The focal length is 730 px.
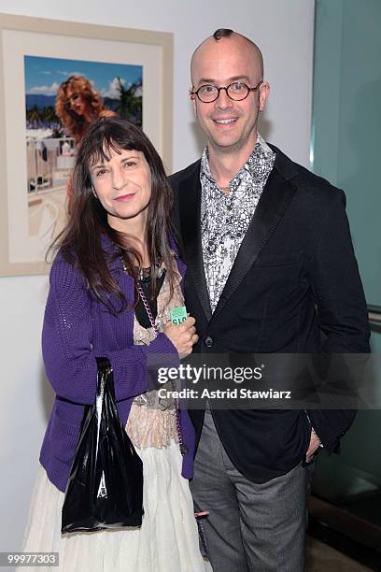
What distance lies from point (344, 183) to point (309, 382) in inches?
60.2

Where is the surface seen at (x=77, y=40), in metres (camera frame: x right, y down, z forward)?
(-0.44, -0.95, 2.83)

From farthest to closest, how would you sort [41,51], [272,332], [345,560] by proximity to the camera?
[345,560], [41,51], [272,332]

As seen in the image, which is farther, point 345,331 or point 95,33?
point 95,33

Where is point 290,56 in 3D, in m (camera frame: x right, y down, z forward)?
(0.47, -1.08, 3.42)

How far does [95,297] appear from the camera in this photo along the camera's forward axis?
6.13 ft

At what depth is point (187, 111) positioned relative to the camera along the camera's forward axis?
10.4ft

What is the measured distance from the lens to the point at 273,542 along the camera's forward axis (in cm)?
215

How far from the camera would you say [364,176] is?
330 centimetres

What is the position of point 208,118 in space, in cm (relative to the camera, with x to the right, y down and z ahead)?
(5, -48, 210)

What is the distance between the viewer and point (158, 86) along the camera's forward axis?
120 inches

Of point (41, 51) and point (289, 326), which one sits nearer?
point (289, 326)

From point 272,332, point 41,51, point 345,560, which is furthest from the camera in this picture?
point 345,560

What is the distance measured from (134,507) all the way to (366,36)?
234 cm

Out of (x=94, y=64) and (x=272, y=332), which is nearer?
(x=272, y=332)

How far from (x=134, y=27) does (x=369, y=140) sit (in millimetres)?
1139

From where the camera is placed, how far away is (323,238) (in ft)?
6.66

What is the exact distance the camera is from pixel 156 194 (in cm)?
207

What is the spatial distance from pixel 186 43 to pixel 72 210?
139cm

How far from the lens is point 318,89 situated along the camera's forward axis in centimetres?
348

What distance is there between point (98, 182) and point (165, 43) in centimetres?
130

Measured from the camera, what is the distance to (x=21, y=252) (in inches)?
111

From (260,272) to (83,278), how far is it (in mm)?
513
